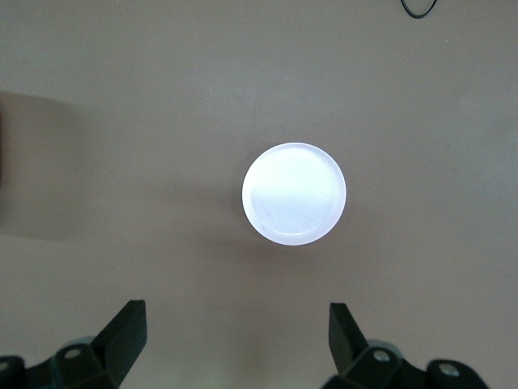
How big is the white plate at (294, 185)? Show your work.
Real span ≈ 18.4 cm
Opposite edges: (257, 230), (330, 157)
Apparent span = √((330 − 257)² + (230 − 157)²) = 103 px
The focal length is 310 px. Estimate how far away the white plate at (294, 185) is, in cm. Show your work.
Distance from the camera = focal length × real span ÷ apparent span = 310 × 18.4 ÷ 103 = 55.4 cm
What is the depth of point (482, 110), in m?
0.550
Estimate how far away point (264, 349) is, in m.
0.628
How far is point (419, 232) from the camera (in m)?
0.587
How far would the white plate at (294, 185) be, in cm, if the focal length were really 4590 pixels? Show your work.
Distance from the camera = focal length × real span ÷ apparent span = 4590 × 18.4 ÷ 103 = 820.0 cm
